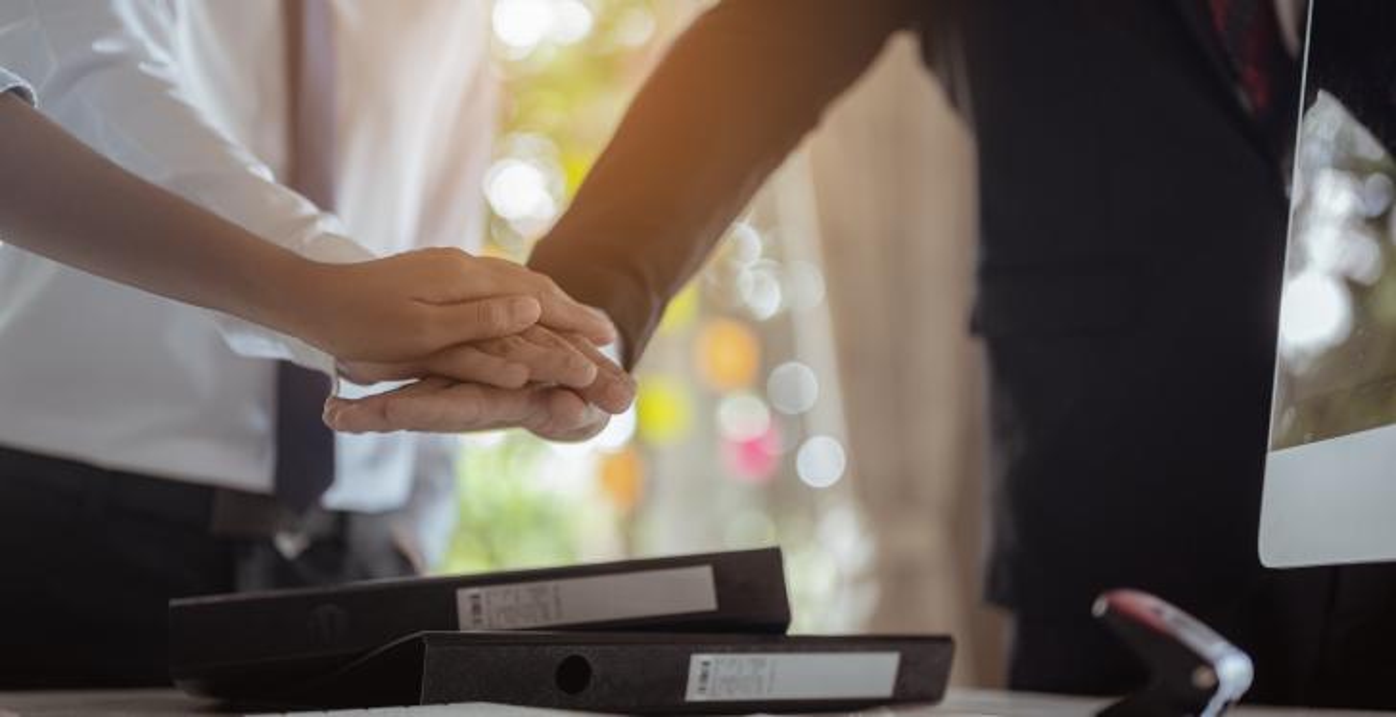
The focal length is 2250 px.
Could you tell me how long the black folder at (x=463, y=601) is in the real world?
roughly 31.2 cm
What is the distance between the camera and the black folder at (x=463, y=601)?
roughly 115.7 cm
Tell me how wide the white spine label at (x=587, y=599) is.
roughly 2.3 cm
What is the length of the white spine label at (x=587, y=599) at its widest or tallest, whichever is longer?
roughly 13.3 cm
